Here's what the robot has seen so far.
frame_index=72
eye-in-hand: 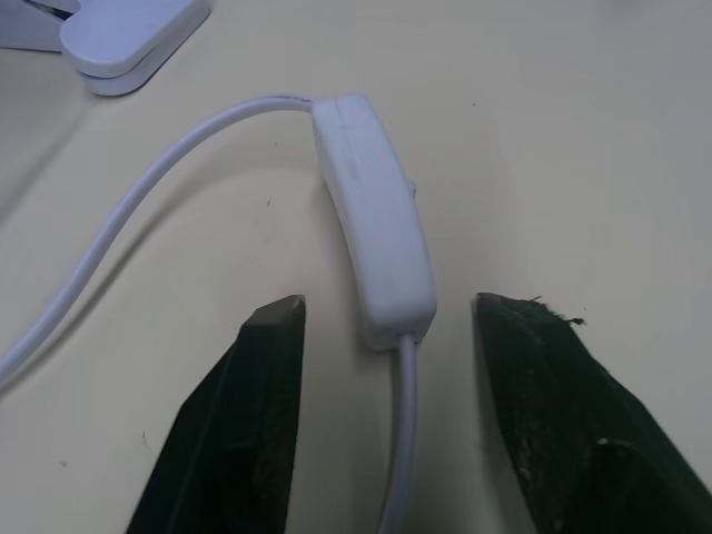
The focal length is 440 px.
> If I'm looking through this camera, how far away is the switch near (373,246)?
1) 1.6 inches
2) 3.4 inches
2
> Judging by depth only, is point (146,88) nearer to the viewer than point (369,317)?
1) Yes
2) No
2
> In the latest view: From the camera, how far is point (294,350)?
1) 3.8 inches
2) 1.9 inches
1
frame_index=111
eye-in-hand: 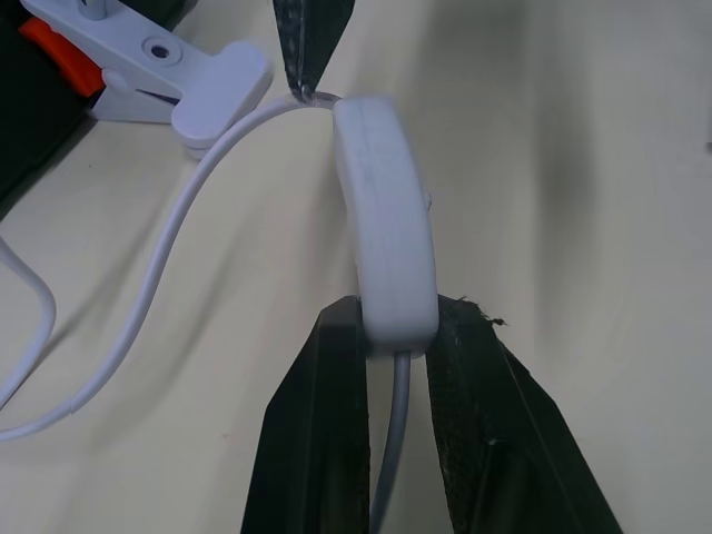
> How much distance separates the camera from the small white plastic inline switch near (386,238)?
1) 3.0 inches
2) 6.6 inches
1
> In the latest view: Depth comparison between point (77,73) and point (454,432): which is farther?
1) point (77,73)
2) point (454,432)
1
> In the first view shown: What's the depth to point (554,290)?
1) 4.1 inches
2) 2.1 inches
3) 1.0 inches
1
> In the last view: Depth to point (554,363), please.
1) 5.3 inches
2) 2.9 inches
1
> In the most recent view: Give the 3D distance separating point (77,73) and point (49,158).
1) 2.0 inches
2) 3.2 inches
1
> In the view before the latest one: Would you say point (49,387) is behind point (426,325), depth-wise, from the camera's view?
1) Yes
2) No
1
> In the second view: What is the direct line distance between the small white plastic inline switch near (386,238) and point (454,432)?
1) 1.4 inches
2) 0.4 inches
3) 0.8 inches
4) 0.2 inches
1
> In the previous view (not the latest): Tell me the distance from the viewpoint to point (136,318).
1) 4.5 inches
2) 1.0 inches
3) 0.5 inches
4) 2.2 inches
1
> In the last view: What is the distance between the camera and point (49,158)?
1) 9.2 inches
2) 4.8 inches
1
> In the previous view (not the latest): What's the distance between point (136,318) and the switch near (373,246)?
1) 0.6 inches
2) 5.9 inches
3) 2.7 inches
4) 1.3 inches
3
